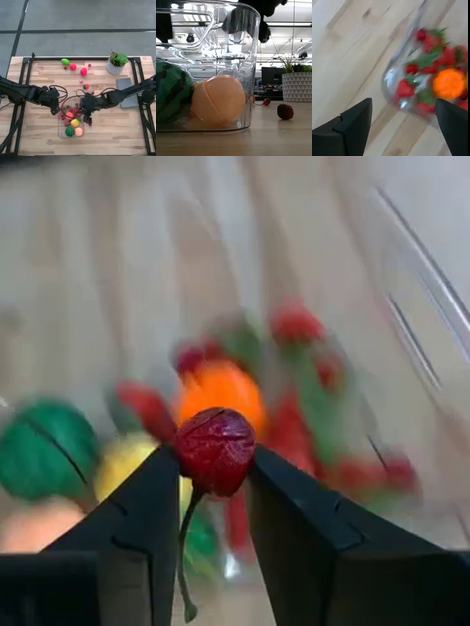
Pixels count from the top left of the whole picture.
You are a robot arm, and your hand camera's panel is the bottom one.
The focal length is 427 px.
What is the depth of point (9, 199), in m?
0.424
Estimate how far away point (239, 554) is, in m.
0.238
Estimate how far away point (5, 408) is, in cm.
31.5
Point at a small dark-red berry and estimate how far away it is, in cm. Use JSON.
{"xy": [214, 448], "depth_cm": 9.8}
